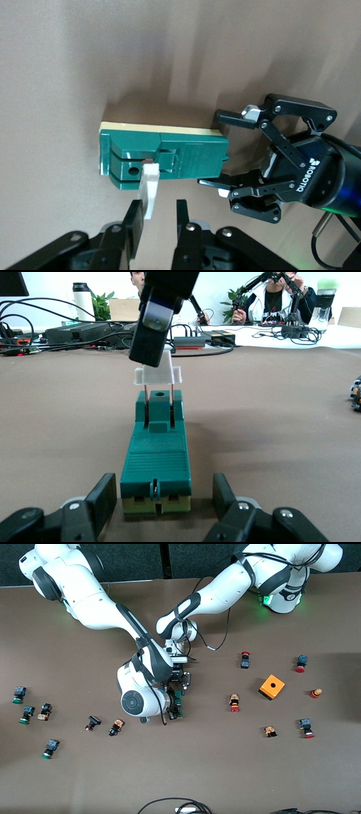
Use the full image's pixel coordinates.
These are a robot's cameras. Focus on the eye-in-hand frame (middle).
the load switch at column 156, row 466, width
4.3 centimetres
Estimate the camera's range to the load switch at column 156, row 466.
14.4 centimetres
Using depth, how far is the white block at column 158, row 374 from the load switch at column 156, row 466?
8.8 centimetres
